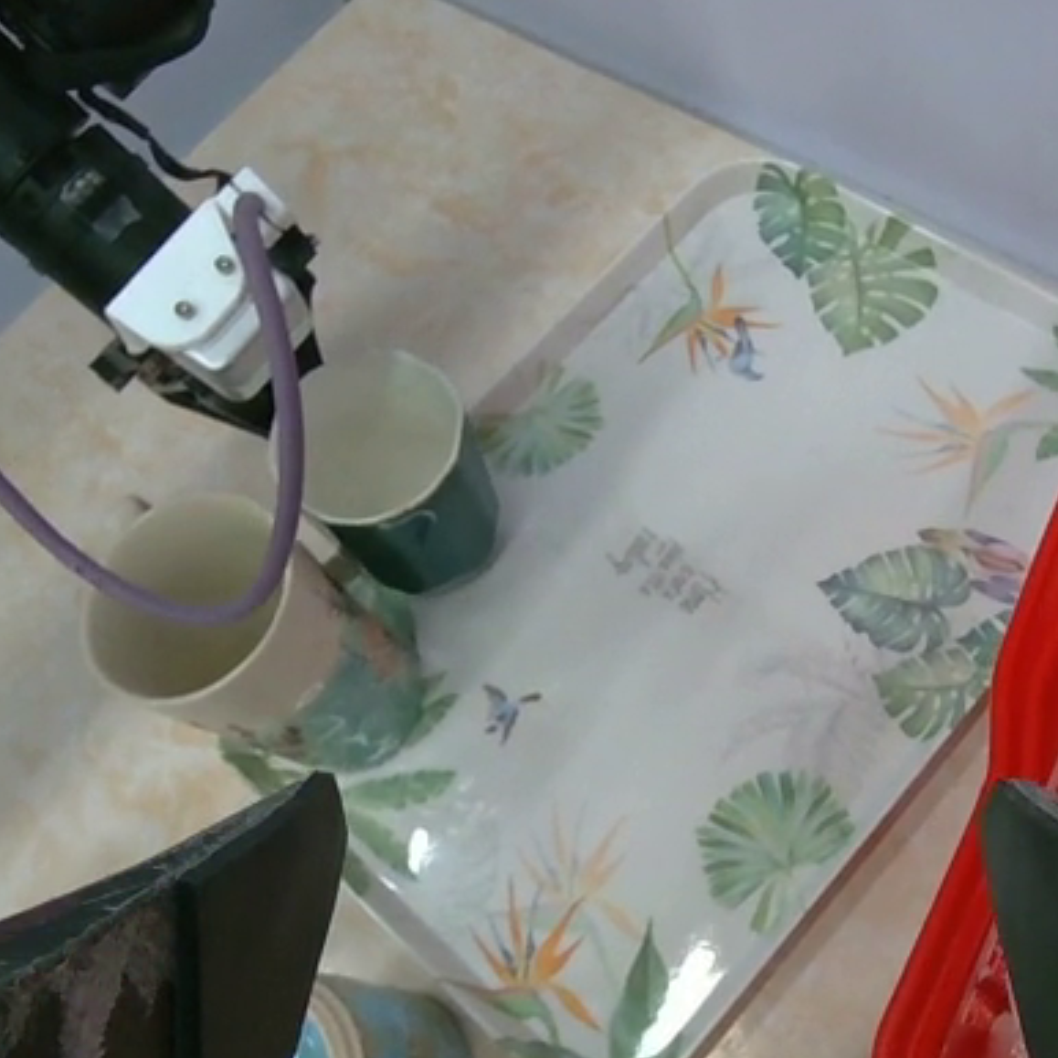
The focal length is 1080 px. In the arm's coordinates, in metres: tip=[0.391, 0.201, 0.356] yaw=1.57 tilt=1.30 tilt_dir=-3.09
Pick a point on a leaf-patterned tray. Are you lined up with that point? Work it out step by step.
Leaf-patterned tray: at (779, 459)
Going straight down, the gripper lands at: (798, 1030)
Offset right in the picture ≈ 0.002 m
Offset up in the picture ≈ 0.276 m
Picture right, in the arm's axes = (cos(yaw), sin(yaw)) = (cos(1.57), sin(1.57)) = (0.001, 1.000)
Picture up, in the arm's axes = (-sin(yaw), cos(yaw)) = (-1.000, 0.001)
Move = offset right × picture right + offset up × picture up = 0.002 × (0.001, 1.000) + 0.276 × (-1.000, 0.001) = (-0.276, 0.002) m
Target = tip + move = (0.391, 0.201) + (-0.276, 0.002) = (0.115, 0.203) m
Distance to move = √((-0.276)² + 0.002²) = 0.276 m
Lined up (within 0.02 m)? 0.276 ≥ 0.02, so no
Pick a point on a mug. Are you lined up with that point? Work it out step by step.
Mug: at (401, 486)
Going straight down, the gripper lands at: (798, 1030)
Offset right in the picture ≈ -0.164 m
Offset up in the picture ≈ 0.225 m
Picture right, in the arm's axes = (cos(yaw), sin(yaw)) = (cos(1.57), sin(1.57)) = (0.001, 1.000)
Picture up, in the arm's axes = (-sin(yaw), cos(yaw)) = (-1.000, 0.001)
Move = offset right × picture right + offset up × picture up = -0.164 × (0.001, 1.000) + 0.225 × (-1.000, 0.001) = (-0.225, -0.164) m
Target = tip + move = (0.391, 0.201) + (-0.225, -0.164) = (0.166, 0.037) m
Distance to move = √((-0.225)² + (-0.164)²) = 0.278 m
Lined up (within 0.02 m)? 0.278 ≥ 0.02, so no
